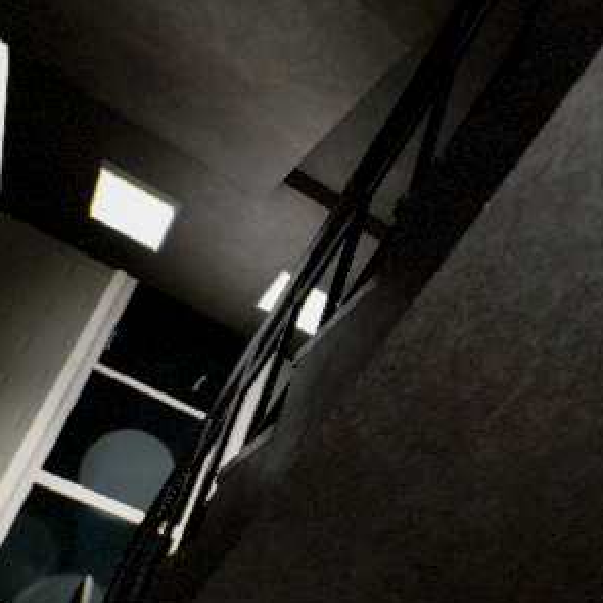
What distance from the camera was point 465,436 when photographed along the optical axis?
3.10ft

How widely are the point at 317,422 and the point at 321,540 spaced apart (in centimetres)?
22

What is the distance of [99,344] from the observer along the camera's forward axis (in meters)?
4.83

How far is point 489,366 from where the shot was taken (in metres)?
0.90

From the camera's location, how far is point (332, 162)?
3909mm

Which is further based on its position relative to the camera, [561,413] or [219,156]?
[219,156]

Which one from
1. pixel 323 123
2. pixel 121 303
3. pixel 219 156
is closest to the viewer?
pixel 323 123

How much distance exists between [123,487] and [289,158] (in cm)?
261

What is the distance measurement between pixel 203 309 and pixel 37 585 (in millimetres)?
2259

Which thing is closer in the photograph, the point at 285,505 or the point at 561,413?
the point at 561,413

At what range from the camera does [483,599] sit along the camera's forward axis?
1088mm

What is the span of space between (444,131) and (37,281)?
2.88 m

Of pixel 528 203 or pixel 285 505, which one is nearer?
pixel 528 203

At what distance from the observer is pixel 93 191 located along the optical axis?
444cm

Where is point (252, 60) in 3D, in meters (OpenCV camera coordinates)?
(-0.16, -0.78, 2.38)

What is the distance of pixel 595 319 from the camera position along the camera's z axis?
0.86 meters

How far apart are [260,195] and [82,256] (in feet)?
5.80

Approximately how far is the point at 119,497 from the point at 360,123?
283cm

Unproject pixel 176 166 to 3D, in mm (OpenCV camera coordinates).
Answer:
(-721, -750, 4063)

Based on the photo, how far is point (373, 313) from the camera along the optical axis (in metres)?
0.99

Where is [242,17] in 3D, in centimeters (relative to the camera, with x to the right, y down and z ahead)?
(-17, -82, 215)

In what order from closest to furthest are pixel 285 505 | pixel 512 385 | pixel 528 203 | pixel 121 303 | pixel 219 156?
pixel 528 203, pixel 512 385, pixel 285 505, pixel 219 156, pixel 121 303

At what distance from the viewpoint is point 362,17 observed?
183 centimetres
